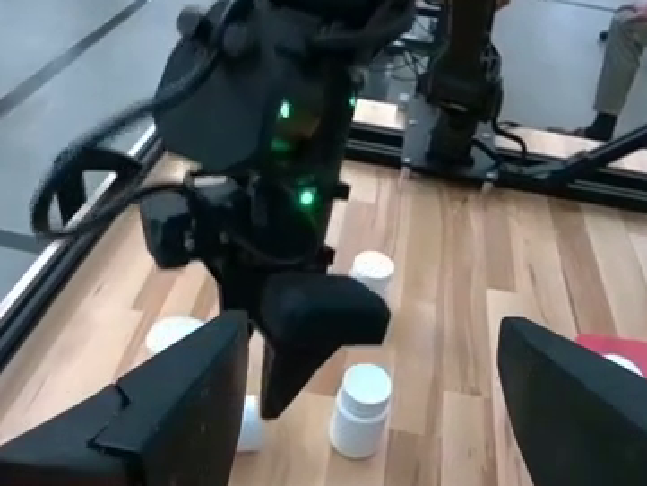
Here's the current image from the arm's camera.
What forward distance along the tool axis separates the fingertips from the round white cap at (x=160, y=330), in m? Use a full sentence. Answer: The round white cap at (x=160, y=330) lies ahead of the gripper tips, along the gripper axis, by 0.296 m.
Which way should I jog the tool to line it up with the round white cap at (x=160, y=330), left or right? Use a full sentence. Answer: In this image, the round white cap at (x=160, y=330) sits on the gripper's left.
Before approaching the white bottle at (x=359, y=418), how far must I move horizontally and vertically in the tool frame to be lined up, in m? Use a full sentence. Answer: To center the white bottle at (x=359, y=418) on the tool axis, the gripper moves 0.010 m right and 0.204 m down.
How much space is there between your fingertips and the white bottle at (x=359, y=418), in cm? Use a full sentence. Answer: The white bottle at (x=359, y=418) lies roughly 32.5 cm from the fingertips.
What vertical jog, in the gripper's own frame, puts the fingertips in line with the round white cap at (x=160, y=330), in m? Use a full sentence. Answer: In the end effector's frame, the vertical correction needed to align with the round white cap at (x=160, y=330) is 0.156 m down.
